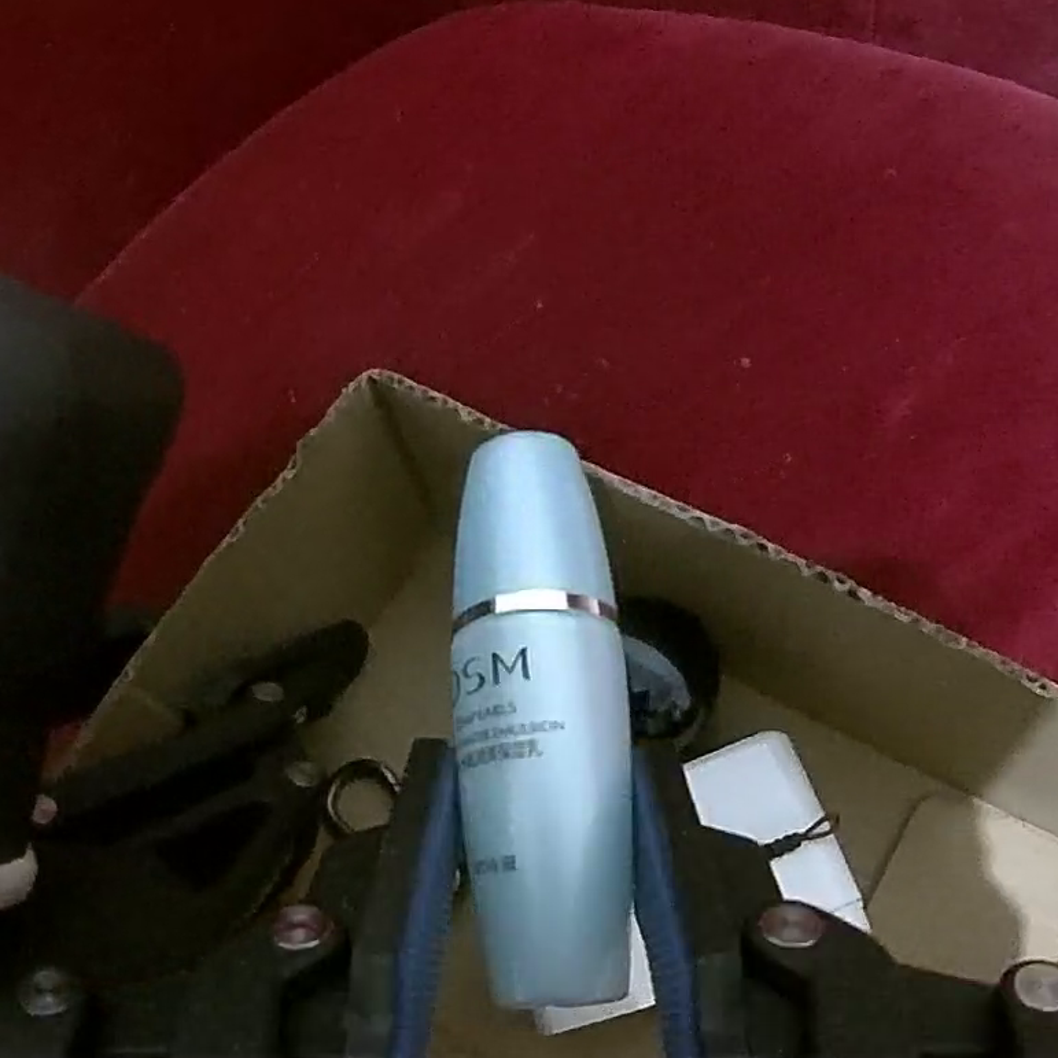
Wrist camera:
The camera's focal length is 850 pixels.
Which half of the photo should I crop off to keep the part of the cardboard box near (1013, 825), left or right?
left
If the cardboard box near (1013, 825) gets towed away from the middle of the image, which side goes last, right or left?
left
